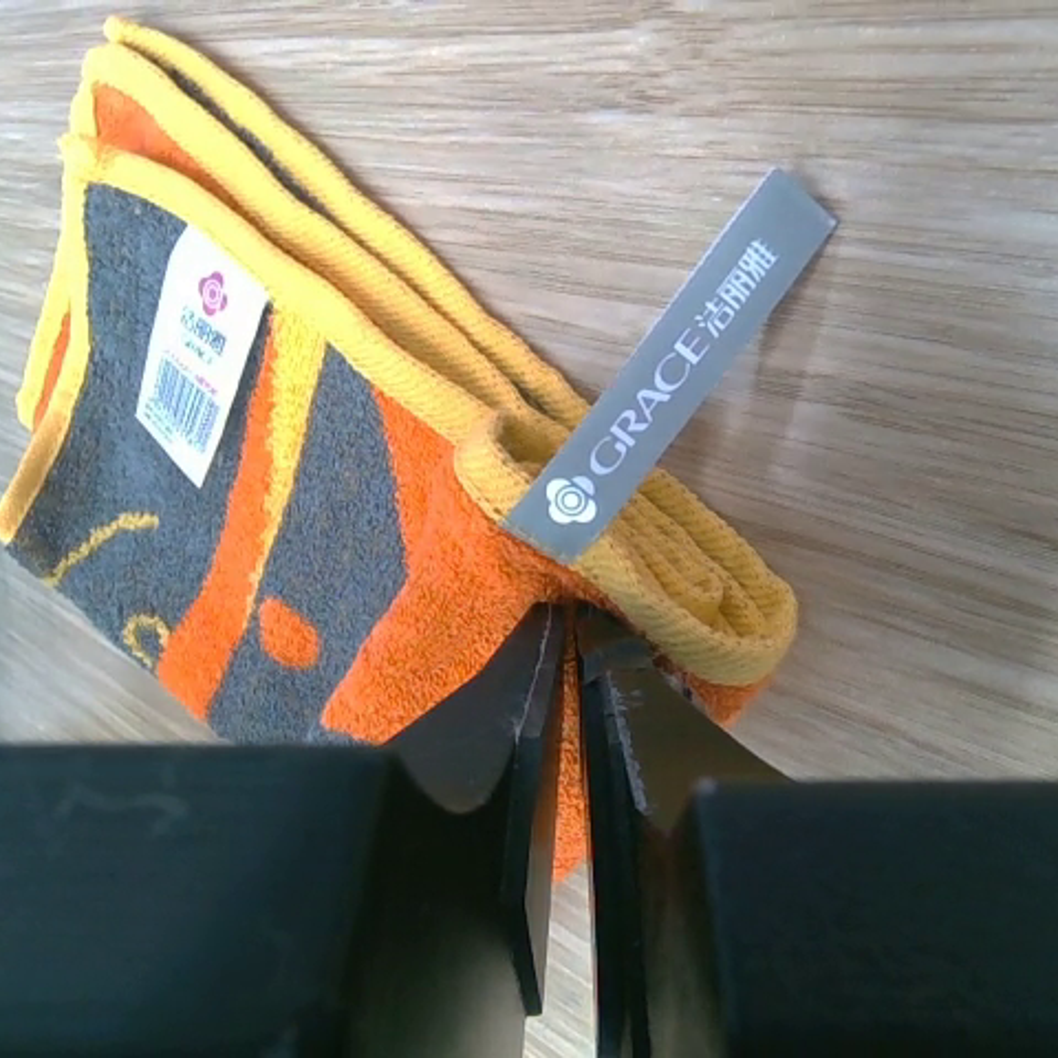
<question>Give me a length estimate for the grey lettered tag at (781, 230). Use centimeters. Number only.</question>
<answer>6.1</answer>
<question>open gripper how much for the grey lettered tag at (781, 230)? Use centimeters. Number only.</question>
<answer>1.1</answer>
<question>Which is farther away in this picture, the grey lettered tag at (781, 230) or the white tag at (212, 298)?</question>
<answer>white tag</answer>
